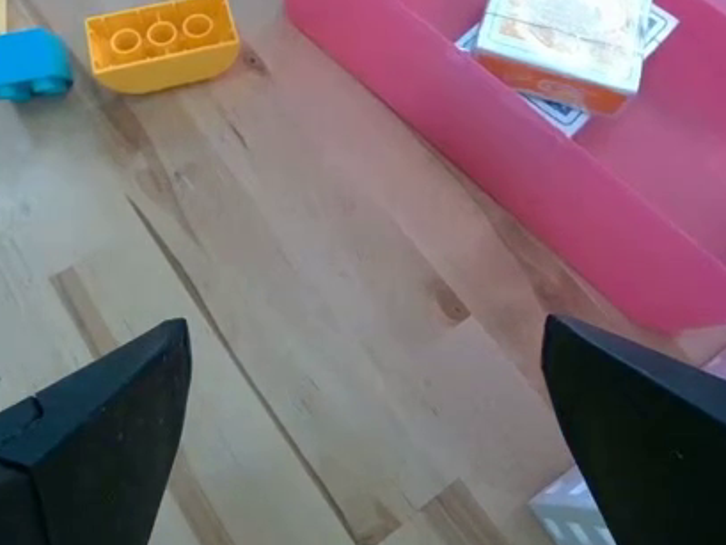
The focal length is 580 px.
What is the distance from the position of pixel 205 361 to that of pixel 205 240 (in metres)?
0.051

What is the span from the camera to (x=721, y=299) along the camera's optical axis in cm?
18.7

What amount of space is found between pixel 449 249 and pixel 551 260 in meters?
0.042

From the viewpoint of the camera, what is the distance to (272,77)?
267 mm

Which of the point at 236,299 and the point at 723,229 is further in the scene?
the point at 723,229

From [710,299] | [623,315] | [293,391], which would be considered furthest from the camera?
[623,315]

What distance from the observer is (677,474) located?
7.6cm

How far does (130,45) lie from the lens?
0.815 feet

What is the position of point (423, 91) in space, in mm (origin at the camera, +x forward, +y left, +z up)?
(232, -24, 73)

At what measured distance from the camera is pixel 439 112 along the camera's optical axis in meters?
0.234

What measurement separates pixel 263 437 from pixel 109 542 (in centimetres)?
14.1

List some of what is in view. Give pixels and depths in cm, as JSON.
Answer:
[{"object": "card pack", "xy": [567, 16], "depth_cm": 23.9}]

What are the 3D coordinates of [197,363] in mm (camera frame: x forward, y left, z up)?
(220, 64, -35)

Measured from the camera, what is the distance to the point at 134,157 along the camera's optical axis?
24.8 cm

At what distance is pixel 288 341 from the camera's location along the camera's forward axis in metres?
0.225

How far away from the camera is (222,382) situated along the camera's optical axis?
0.218 meters

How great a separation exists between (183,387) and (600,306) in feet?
0.622
